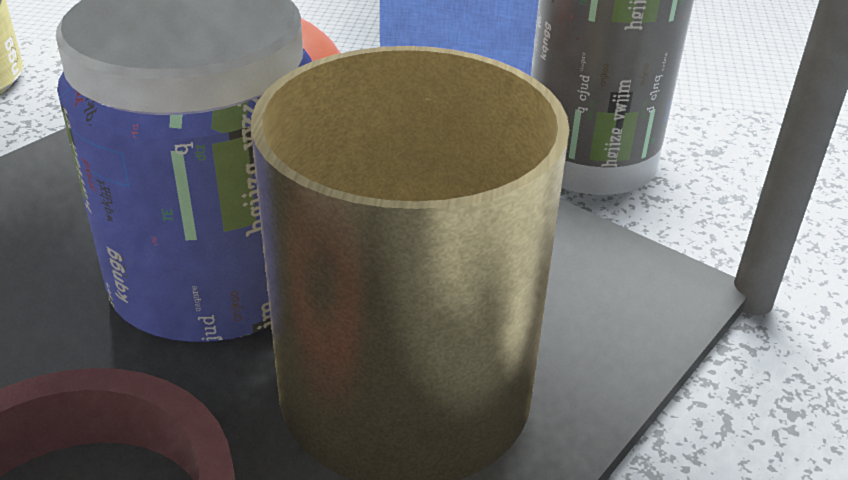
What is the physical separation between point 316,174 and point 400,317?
0.074m

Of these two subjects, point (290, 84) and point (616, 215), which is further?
point (616, 215)

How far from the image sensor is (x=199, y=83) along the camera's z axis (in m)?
0.264

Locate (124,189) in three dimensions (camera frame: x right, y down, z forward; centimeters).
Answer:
(-9.2, -1.6, 28.3)

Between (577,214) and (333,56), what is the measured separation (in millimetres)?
157

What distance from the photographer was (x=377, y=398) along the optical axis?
256 millimetres

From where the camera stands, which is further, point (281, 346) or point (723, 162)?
point (723, 162)

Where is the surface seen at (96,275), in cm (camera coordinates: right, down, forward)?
(-12.6, 1.4, 35.5)

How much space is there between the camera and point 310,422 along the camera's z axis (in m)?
0.278

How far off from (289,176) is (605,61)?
0.198 metres

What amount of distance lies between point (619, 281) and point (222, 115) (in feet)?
0.558

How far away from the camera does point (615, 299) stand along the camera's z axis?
1.153 feet

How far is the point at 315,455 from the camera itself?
286 mm

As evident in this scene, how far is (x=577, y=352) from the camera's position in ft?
1.077

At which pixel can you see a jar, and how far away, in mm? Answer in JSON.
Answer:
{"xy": [175, 153], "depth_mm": 272}

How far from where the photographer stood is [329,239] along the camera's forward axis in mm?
227

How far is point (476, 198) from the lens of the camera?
220 millimetres

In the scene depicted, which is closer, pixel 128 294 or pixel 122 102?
pixel 122 102
